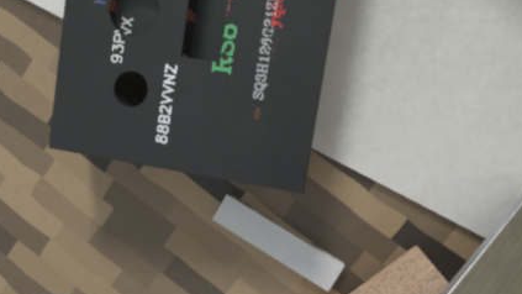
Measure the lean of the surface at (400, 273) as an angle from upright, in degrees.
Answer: 0
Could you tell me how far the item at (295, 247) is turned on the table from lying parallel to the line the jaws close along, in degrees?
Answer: 28
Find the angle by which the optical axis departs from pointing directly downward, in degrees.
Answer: 8
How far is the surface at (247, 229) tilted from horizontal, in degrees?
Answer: 0
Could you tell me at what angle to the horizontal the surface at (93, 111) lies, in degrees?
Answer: 0
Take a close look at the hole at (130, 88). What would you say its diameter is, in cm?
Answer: 1.7
